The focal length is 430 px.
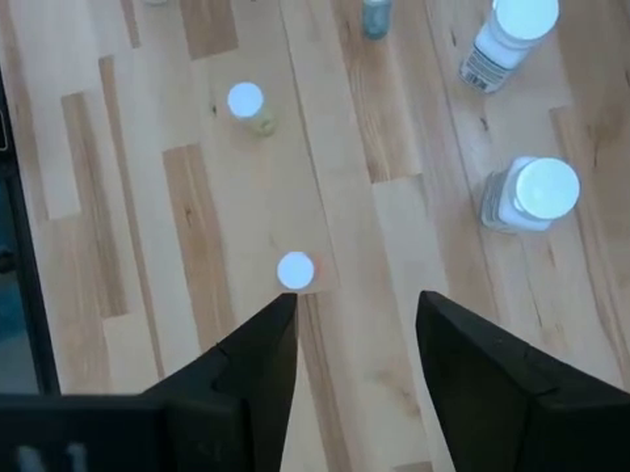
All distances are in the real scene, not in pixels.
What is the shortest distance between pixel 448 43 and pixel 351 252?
7.72 inches

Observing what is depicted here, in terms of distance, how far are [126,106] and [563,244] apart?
1.320 ft

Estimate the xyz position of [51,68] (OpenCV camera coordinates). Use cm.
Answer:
(-25.0, -15.9, 40.6)

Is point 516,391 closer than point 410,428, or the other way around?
point 516,391

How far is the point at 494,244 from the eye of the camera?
351mm

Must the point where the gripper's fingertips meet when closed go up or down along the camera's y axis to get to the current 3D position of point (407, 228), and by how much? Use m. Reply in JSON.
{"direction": "up", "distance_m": 0.026}

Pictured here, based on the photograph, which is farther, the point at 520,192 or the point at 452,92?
the point at 452,92

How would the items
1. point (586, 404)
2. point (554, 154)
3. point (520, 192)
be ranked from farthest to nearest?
point (554, 154)
point (520, 192)
point (586, 404)

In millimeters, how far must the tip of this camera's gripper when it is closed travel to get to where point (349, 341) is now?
265

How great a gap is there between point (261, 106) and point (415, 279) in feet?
0.613

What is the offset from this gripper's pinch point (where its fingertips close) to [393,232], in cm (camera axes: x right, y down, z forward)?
(5.5, -2.2, 25.3)

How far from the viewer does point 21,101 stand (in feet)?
1.340

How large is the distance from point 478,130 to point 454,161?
33 millimetres

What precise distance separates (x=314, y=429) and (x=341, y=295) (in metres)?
0.119

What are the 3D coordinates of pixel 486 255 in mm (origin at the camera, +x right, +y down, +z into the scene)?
(143, 16, 351)

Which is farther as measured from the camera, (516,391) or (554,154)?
(554,154)

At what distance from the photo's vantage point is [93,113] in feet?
1.309

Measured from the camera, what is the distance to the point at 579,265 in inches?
13.46

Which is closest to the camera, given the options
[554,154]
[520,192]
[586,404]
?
[586,404]

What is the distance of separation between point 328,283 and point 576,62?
276 mm

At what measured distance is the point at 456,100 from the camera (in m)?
0.358

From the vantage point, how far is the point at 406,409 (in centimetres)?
35.6

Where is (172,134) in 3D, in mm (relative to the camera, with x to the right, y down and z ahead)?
(-129, -93, 389)

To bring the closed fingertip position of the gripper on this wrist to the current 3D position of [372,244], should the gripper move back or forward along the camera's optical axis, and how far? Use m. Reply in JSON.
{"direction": "forward", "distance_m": 0.255}

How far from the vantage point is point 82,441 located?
35 millimetres

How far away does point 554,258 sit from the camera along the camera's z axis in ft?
1.130

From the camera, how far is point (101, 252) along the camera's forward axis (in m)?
0.394
